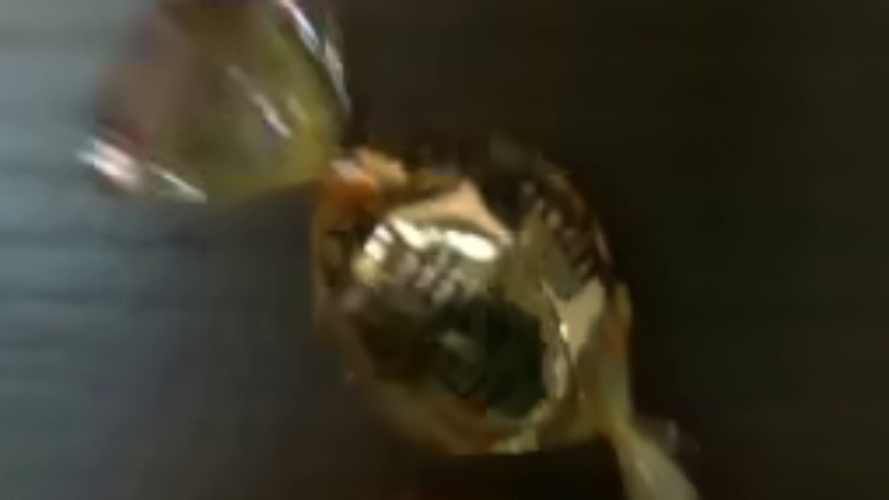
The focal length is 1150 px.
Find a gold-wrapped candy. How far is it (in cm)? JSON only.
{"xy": [470, 291], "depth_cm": 8.7}
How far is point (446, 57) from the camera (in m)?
0.10
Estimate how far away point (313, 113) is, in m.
0.10
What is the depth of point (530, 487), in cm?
10.2
